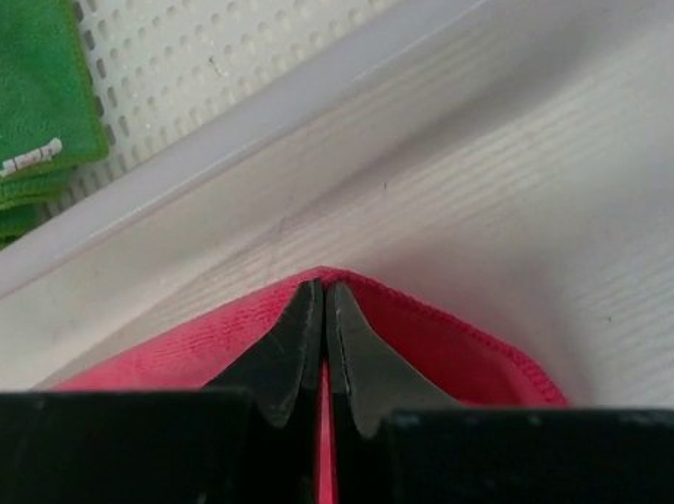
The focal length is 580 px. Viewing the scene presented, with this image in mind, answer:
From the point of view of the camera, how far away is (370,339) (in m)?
0.104

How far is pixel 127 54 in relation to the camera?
0.880ft

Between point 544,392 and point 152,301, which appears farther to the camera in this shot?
point 152,301

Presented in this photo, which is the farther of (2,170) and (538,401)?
(2,170)

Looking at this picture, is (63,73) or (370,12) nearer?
(370,12)

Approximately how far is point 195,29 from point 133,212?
13.7 centimetres

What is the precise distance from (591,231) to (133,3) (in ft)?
0.740

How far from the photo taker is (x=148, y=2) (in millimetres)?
262

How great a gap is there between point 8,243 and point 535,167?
0.809ft

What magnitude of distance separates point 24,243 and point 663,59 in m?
0.217

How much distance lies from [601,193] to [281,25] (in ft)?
0.480

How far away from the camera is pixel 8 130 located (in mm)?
243

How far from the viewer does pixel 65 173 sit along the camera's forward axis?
0.866 feet

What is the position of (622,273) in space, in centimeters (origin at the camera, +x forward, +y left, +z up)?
(20.8, -10.3, -0.8)

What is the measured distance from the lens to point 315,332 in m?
0.109

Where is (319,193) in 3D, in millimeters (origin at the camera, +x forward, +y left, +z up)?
(247, 8, 25)

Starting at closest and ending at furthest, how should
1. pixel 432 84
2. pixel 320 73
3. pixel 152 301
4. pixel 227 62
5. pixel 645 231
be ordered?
pixel 320 73 → pixel 645 231 → pixel 432 84 → pixel 227 62 → pixel 152 301

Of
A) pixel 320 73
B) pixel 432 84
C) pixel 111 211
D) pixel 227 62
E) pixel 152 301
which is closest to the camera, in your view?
pixel 320 73

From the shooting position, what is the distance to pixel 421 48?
0.410ft

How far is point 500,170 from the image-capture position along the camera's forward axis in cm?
21.9

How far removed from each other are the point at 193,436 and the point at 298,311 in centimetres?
8.8

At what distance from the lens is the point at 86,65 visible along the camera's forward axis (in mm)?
275

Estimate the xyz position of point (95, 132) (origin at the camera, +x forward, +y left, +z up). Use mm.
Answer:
(269, 115, 57)
